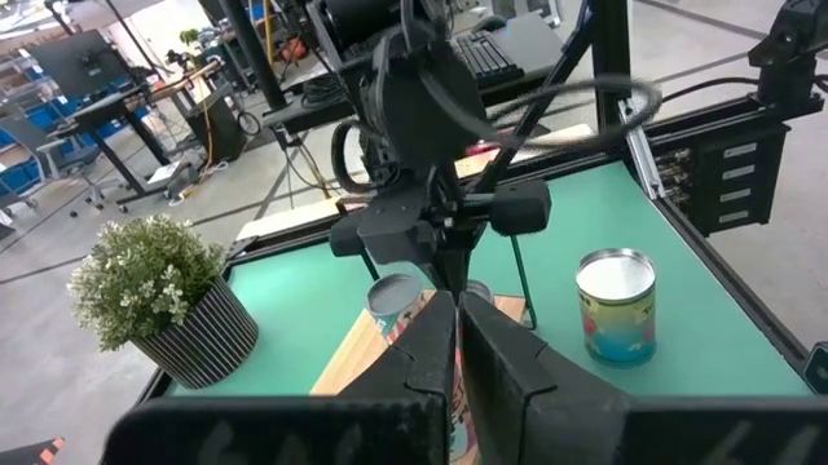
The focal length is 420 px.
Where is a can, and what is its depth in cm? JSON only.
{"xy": [616, 270], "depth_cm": 37.5}
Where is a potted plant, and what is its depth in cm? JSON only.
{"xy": [157, 302], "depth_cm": 48.1}
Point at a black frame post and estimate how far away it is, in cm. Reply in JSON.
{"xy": [611, 39], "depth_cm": 56.3}
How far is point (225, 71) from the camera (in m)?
4.76
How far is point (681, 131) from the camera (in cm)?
65.7
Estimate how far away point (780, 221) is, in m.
1.54
